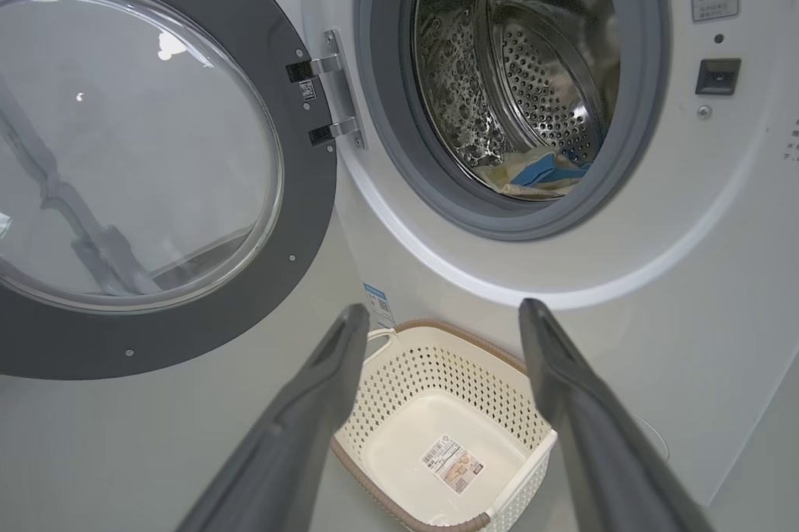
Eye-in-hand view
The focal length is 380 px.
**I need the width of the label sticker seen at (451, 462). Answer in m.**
0.050

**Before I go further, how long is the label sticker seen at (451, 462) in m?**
0.072

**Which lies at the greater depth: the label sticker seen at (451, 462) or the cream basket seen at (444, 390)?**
cream basket

